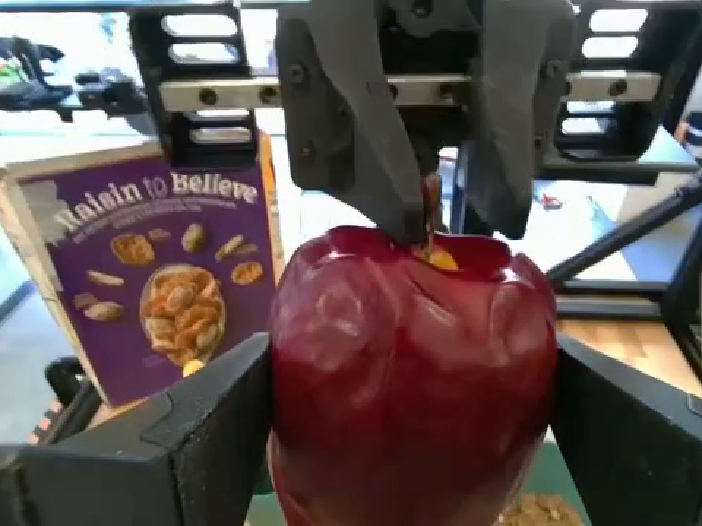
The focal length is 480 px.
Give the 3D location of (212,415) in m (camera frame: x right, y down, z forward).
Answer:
(-0.020, 0.022, 0.070)

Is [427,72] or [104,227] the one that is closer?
[427,72]

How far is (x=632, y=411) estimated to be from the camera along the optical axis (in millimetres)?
71

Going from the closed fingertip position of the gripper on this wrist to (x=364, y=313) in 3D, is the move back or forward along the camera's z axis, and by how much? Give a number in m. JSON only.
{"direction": "back", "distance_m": 0.023}

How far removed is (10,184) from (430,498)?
0.395m

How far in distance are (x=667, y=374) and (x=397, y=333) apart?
630 mm

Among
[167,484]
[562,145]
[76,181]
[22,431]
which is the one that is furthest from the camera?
[22,431]

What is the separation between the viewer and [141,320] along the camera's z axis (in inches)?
18.61

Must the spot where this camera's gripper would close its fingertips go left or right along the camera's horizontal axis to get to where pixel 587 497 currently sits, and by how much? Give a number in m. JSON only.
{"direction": "right", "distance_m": 0.030}

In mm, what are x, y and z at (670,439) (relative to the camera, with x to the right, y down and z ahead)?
(44, 24, 64)

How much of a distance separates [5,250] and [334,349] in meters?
2.767

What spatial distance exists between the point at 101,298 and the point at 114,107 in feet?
5.234

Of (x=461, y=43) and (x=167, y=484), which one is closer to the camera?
(x=167, y=484)

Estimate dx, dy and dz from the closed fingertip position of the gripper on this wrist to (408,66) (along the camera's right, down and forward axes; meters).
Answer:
(0.007, -0.086, 0.049)

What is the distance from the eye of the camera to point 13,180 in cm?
35.7

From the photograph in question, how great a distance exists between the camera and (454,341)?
0.275 ft

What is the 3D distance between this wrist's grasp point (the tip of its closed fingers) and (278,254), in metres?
0.402

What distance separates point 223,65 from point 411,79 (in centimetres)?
6.4

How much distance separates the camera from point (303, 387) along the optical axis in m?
0.090

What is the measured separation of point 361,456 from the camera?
8.7 cm

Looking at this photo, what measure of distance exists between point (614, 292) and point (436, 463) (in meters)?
0.693

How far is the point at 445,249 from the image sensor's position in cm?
10.1

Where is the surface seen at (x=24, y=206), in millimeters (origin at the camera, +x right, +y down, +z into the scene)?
(-252, -43, 369)

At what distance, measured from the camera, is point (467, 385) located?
0.083m

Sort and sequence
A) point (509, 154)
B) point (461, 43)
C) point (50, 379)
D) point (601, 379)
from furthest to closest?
point (50, 379)
point (461, 43)
point (509, 154)
point (601, 379)

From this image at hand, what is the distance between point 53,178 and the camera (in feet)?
1.210

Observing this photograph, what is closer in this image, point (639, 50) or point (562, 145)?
point (639, 50)
